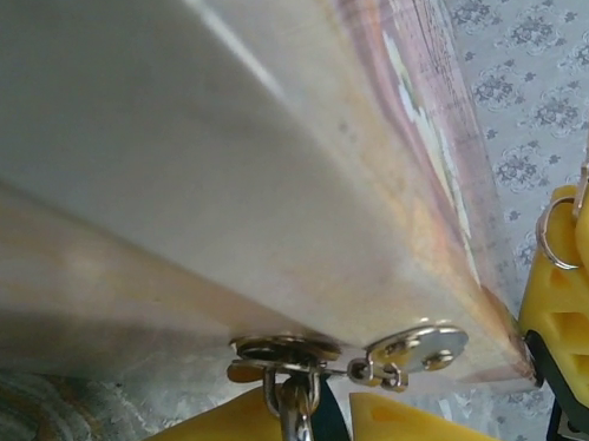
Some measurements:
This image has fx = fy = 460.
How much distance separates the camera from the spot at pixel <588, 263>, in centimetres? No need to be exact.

8 cm

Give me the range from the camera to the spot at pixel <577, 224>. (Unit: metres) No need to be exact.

0.09 m

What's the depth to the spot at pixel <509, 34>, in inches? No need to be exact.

24 in

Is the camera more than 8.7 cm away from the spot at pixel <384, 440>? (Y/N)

N

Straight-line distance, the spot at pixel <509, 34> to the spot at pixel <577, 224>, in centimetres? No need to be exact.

63 cm

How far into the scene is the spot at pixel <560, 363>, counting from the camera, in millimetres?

101 mm

